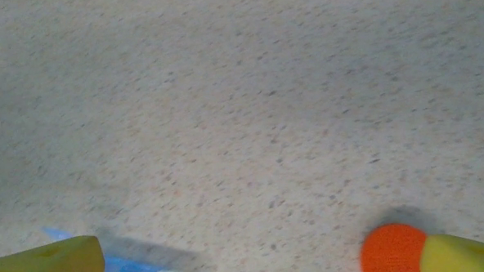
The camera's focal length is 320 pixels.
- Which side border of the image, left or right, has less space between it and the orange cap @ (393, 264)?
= right
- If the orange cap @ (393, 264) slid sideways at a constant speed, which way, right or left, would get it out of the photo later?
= left
